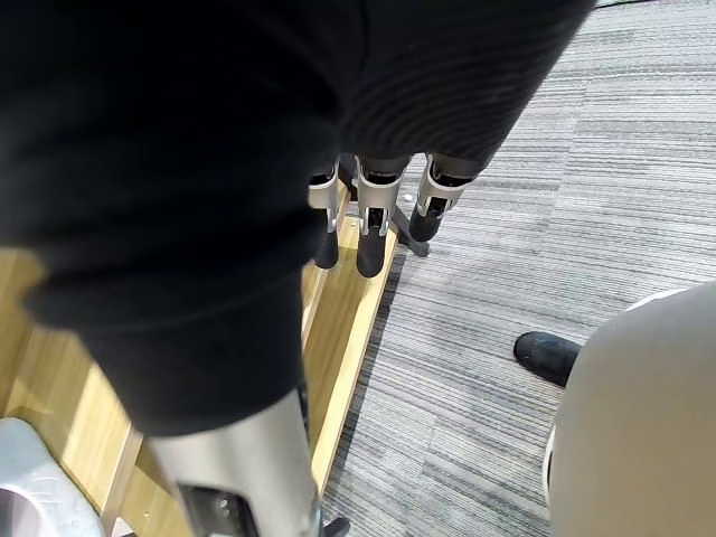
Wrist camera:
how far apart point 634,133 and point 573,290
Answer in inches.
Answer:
10.3 in
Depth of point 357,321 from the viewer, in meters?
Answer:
0.572 m
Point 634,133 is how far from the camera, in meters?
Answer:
0.518 m
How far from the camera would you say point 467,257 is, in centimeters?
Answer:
60.4 cm
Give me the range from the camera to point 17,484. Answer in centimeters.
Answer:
27.7 cm
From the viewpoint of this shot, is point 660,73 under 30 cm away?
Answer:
No
